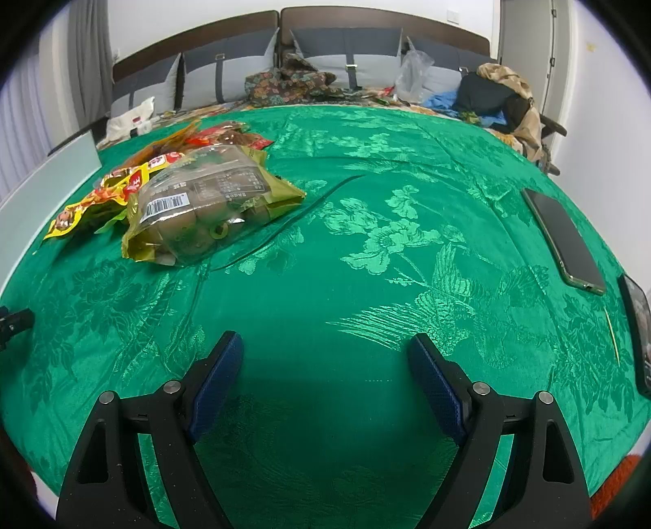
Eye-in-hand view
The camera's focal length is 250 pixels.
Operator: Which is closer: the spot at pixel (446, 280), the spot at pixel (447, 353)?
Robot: The spot at pixel (447, 353).
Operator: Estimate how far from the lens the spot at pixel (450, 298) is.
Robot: ~0.138 metres.
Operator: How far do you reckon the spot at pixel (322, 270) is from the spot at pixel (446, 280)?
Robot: ~0.079 metres.
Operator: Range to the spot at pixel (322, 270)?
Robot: ~0.153 metres.
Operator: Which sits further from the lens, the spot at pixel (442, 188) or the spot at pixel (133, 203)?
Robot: The spot at pixel (442, 188).
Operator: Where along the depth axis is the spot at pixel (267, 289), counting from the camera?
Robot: ~0.143 metres.
